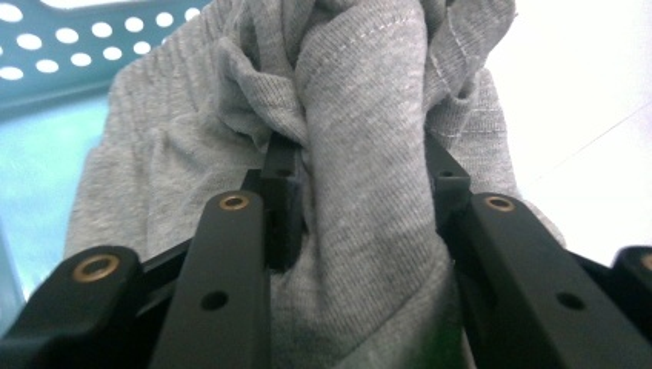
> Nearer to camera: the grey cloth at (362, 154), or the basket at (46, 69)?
grey cloth
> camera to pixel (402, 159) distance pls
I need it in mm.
79
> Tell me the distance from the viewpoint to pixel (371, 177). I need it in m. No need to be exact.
0.08
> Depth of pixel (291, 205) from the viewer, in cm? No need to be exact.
8
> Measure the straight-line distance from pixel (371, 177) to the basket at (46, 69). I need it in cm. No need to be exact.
19
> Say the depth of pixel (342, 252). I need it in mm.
80
